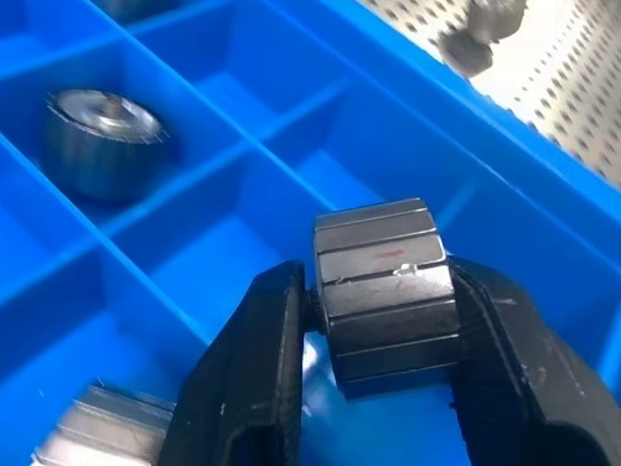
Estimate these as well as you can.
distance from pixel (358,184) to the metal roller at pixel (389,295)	11.5 centimeters
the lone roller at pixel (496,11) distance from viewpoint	33.1 centimeters
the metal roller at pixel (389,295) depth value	8.2 centimeters
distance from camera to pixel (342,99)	18.3 centimeters
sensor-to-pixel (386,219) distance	9.2 centimeters
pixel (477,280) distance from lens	7.9 centimeters
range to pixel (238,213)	17.1 centimeters
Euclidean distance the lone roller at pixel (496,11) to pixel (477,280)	31.5 centimeters
